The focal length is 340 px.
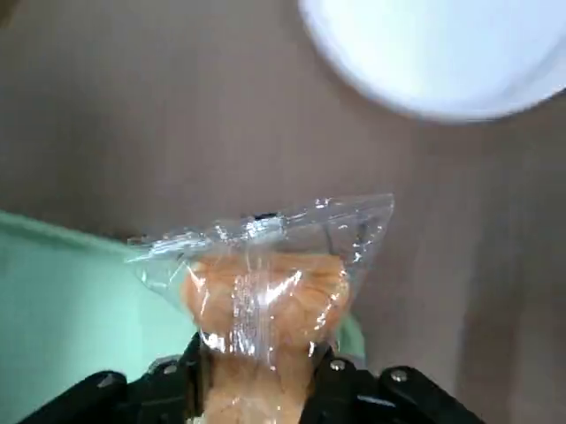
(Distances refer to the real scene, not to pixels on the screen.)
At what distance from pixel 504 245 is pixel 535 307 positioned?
0.041m

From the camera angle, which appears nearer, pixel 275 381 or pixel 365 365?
pixel 275 381

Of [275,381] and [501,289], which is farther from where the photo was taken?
[501,289]

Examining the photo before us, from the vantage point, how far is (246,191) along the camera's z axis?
0.215 metres

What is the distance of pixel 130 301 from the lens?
0.716ft

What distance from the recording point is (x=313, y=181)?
21.2 cm

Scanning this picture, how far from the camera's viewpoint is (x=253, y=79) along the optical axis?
215mm

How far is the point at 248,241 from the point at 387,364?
13.3cm

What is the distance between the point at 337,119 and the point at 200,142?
0.287 ft

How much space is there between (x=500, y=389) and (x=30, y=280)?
0.303 metres

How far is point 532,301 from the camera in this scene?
0.202 meters

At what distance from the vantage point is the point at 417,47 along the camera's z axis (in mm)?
201

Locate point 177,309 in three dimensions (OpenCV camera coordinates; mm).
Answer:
(-67, 61, 215)

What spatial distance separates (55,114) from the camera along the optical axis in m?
0.225

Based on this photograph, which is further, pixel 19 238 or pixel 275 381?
pixel 19 238

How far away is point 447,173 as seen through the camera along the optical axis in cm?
20.6

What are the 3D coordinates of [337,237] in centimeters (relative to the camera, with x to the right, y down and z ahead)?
(3.0, 1.3, 19.6)
